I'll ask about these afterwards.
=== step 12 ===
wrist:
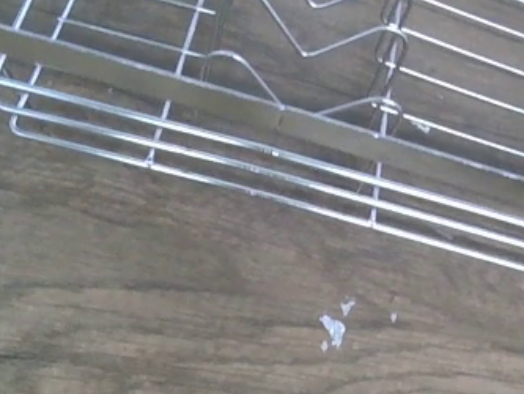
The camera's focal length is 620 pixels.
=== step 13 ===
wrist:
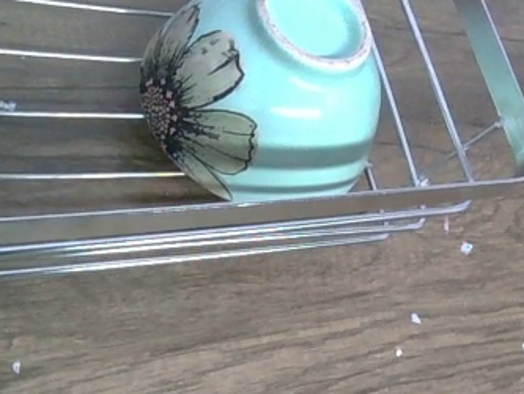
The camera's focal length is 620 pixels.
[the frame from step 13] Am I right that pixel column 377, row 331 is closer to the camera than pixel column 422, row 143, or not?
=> Yes.
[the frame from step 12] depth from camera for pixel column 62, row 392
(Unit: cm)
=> 26.0 cm.
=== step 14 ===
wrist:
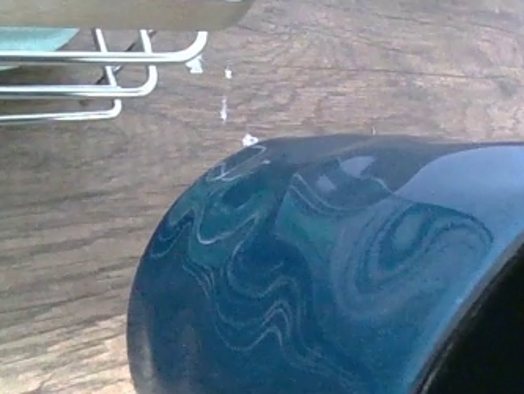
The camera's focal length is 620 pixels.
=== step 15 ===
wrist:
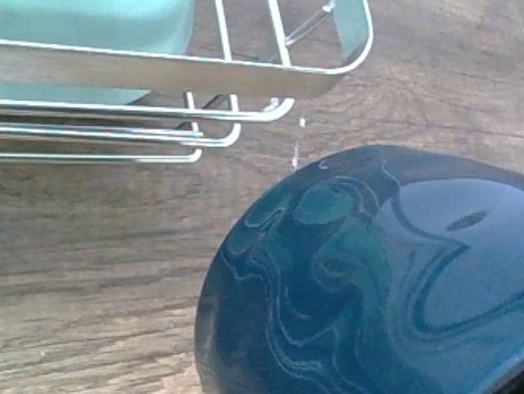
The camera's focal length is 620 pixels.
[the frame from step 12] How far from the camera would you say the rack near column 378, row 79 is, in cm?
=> The depth is 37.8 cm.
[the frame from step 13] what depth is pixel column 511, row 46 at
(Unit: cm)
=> 46.7 cm from the camera.
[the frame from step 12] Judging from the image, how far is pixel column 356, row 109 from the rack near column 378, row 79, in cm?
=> Roughly 2.9 cm.
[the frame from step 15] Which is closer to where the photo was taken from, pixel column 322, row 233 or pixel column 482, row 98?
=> It looks like pixel column 322, row 233 is nearer.
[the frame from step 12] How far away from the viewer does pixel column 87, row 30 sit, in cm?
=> About 35.1 cm.
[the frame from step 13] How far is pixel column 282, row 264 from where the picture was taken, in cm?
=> Looks like 30.9 cm.
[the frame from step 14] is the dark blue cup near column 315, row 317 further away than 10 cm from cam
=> No.
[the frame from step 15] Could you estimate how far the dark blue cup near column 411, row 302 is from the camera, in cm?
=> The dark blue cup near column 411, row 302 sits about 7.8 cm away.
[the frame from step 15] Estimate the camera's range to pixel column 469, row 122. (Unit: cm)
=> I'd say 38.0 cm.
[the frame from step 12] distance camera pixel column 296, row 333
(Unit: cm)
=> Estimated at 29.1 cm.
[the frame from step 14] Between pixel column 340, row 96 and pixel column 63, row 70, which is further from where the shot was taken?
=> It would be pixel column 340, row 96.
